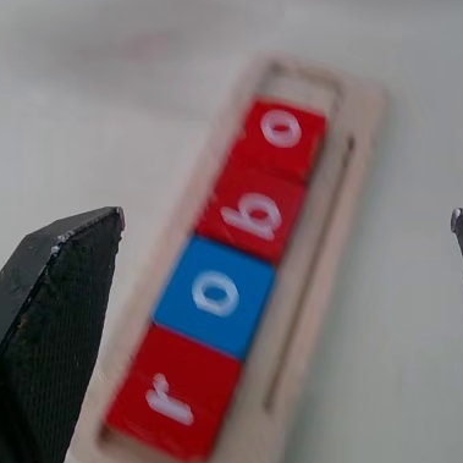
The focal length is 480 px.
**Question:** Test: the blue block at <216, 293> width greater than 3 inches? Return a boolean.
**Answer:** False

